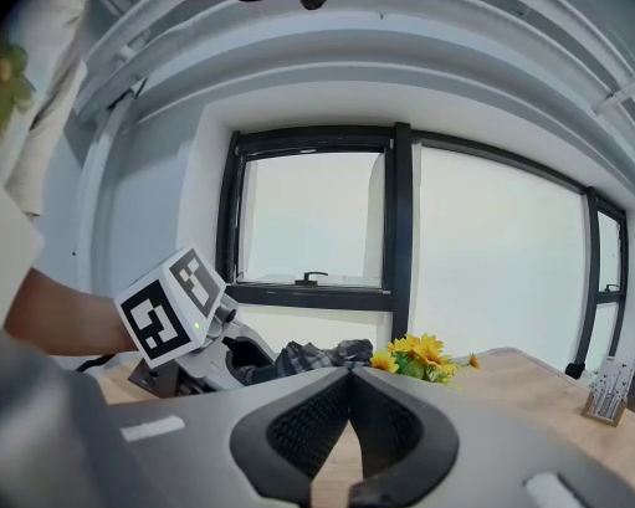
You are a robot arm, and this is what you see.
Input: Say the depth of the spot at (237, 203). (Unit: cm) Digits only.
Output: 98.4
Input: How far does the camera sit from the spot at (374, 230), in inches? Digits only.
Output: 34.7
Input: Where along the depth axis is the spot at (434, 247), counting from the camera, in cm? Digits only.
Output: 82.1
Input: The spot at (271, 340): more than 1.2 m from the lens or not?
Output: No.
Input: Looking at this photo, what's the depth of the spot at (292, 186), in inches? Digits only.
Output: 38.0
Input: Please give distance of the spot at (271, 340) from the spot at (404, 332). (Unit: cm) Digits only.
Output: 67.2
